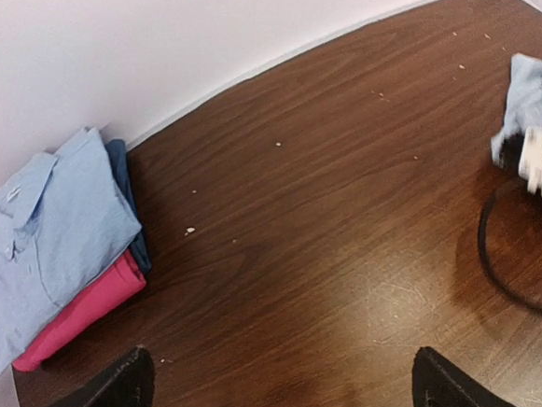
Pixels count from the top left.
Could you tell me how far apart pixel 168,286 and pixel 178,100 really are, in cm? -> 27.3
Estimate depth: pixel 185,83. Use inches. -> 16.6
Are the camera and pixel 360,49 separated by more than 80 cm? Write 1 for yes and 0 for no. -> 0
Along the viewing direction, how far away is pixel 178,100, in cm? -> 43.8
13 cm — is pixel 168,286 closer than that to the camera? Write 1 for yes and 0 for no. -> 0
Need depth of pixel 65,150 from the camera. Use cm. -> 35.1
